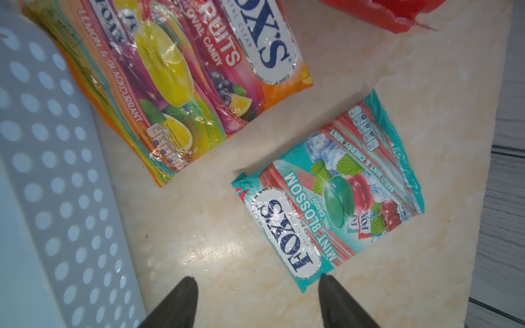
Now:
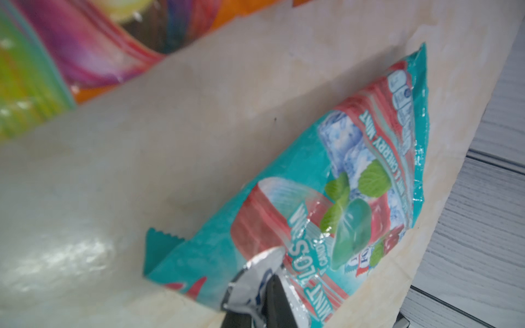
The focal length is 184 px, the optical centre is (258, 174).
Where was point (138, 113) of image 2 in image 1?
[239, 140]
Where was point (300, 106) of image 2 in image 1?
[306, 131]
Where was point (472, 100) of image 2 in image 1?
[470, 108]
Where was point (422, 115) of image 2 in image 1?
[389, 126]
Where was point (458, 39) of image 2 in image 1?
[423, 75]
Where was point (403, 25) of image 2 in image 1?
[366, 81]
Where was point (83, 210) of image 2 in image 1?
[220, 176]
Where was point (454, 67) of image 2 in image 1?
[428, 90]
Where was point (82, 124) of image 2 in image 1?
[224, 145]
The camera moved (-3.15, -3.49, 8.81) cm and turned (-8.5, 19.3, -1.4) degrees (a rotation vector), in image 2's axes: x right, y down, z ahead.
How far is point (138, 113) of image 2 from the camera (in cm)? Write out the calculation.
In image 1: (239, 140)
Lens distortion: small
Without the rotation = (239, 140) rotated by (8.5, -19.3, 1.4) degrees = (170, 104)
Shift in x = 170 − 138 = 32 px
Pixels from centre = 170 − 258 = -88 px
Depth = (focal length × move right − pixels from centre × move ahead) / shift = (184 × (-3.15) − (-88) × 8.81) / 32 = (-579.6 − (-775.28)) / 32 = 195.68 / 32 = 6.1 cm
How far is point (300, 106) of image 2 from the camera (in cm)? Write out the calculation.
In image 1: (306, 131)
Lens distortion: small
Without the rotation = (306, 131) rotated by (8.5, -19.3, 1.4) degrees = (245, 103)
Shift in x = 245 − 300 = -55 px
Pixels from centre = 245 − 258 = -13 px
Depth = (focal length × move right − pixels from centre × move ahead) / shift = (184 × (-3.15) − (-13) × 8.81) / (-55) = (-579.6 − (-114.53)) / (-55) = -465.07 / (-55) = 8.5 cm
